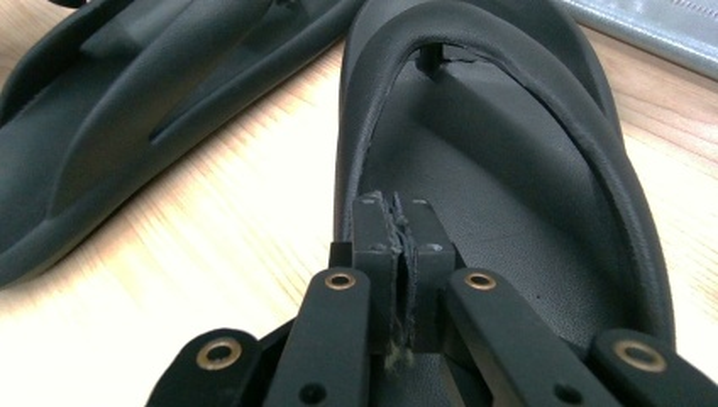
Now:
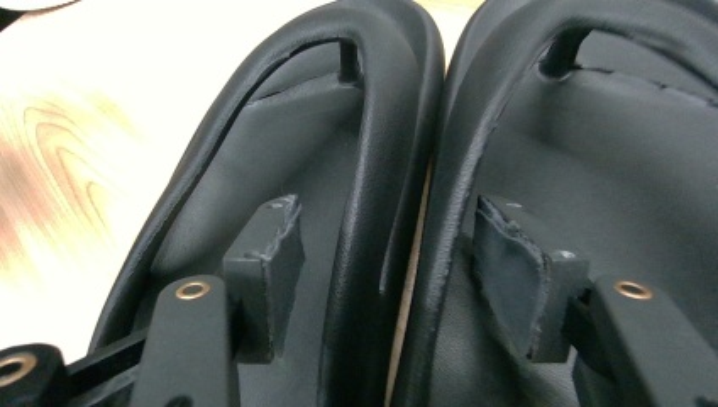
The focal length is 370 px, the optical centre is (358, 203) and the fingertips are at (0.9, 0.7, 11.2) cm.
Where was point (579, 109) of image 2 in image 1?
[453, 97]
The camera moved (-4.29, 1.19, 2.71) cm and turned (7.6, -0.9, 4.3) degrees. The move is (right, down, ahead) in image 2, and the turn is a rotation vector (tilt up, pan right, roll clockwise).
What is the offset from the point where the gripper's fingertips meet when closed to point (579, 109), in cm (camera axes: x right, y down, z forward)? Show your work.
Same point in image 1: (453, 97)
Lens distortion: small
With the camera's turn undone = (453, 97) rotated by (-7.6, 0.9, -4.3) degrees = (450, 141)
Disparity in x = 450 - 579 = -129 px
Pixels from centre = 450 - 358 = 92 px
Depth = (focal length * move right - pixels from centre * move ahead) / disparity = (370 * (-4.29) - 92 * 2.71) / (-129) = (-1587.3 - 249.32) / (-129) = -1836.62 / (-129) = 14.2 cm
Right of the camera: about 8.6 cm
Down from the camera: about -3.7 cm
From the fingertips = (right, down, depth) - fingertips = (8.6, -3.7, 14.2) - (0.9, 0.7, 11.2) = (7.7, -4.4, 3.0) cm
Between the fingers? no
